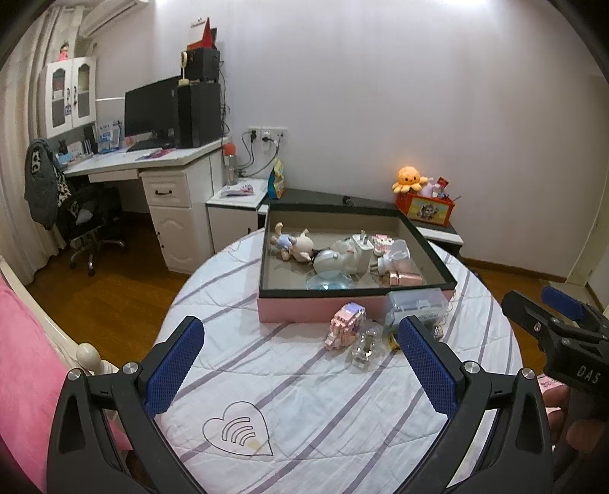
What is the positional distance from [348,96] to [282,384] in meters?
1.385

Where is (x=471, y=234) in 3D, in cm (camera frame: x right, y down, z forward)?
(132.1, -11.8, 143.3)

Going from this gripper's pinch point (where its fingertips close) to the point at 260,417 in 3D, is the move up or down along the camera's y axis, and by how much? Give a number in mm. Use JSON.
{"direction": "down", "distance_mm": 130}

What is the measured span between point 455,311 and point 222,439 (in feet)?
1.206

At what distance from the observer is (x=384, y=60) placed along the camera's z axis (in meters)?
0.934

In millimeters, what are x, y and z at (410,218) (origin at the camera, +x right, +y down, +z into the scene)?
(654, -186, 1255)

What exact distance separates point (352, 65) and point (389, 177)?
73.1cm

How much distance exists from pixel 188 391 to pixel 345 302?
0.210 metres

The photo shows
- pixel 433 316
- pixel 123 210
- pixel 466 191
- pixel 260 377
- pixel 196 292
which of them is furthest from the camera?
pixel 123 210

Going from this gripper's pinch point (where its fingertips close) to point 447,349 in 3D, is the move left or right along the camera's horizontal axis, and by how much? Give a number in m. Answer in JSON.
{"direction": "right", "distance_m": 0.060}

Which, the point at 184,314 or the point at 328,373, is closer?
the point at 328,373

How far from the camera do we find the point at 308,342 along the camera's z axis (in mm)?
268

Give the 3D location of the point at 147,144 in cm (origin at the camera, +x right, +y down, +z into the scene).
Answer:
(-100.4, -70.1, 121.1)

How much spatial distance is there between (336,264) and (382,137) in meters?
1.206

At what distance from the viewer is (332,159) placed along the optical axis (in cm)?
134.6

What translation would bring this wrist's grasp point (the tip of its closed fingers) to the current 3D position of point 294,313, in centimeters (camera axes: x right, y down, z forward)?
(-0.5, 4.4, 15.2)

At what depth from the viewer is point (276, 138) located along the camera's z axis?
1.317 meters

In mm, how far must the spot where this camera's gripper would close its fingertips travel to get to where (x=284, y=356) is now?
150

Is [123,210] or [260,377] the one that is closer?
[260,377]

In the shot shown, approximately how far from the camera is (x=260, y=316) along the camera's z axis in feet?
0.932

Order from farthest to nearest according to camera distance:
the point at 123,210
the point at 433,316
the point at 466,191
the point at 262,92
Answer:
the point at 123,210 → the point at 466,191 → the point at 262,92 → the point at 433,316

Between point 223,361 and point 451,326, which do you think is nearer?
point 223,361

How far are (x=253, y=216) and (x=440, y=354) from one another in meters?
1.202

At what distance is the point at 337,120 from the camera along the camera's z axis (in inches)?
47.50

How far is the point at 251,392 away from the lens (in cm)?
20.8

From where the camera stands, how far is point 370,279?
365mm

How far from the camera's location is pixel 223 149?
4.154 feet
